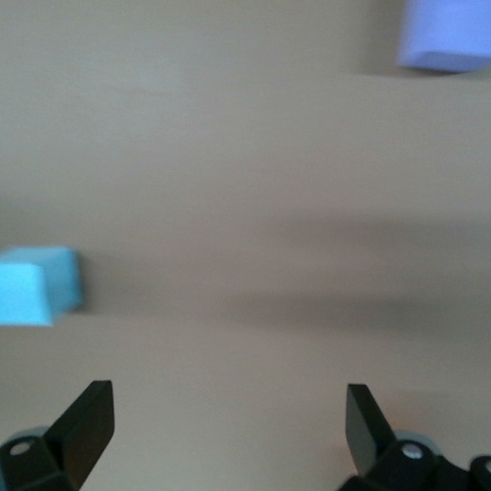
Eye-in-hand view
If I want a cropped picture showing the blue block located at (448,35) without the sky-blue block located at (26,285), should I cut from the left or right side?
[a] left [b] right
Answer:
a
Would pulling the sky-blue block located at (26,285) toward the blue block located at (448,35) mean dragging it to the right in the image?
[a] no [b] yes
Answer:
b
